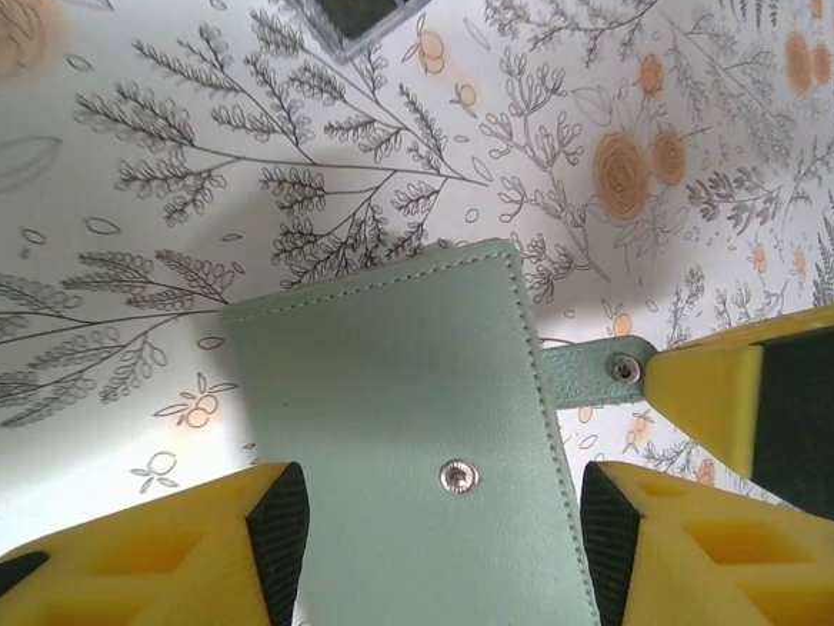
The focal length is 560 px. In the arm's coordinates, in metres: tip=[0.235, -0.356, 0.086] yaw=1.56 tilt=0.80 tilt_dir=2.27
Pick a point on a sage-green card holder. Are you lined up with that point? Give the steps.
Sage-green card holder: pixel (394, 372)
Where the gripper would land if it went straight down: (312, 434)
Offset right in the image ≈ 0.012 m
Offset up in the image ≈ 0.016 m
Image right, in the arm's axes = (cos(yaw), sin(yaw)) = (cos(1.56), sin(1.56)) = (0.011, 1.000)
Image up, in the arm's axes = (-sin(yaw), cos(yaw)) = (-1.000, 0.011)
Move = offset right × image right + offset up × image up = 0.012 × (0.011, 1.000) + 0.016 × (-1.000, 0.011) = (-0.016, 0.012) m
Target = tip + move = (0.235, -0.356) + (-0.016, 0.012) = (0.219, -0.344) m
Distance to move = √((-0.016)² + 0.012²) = 0.02000 m
Lined up (within 0.02 m)? 0.02000 ≥ 0.02, so no
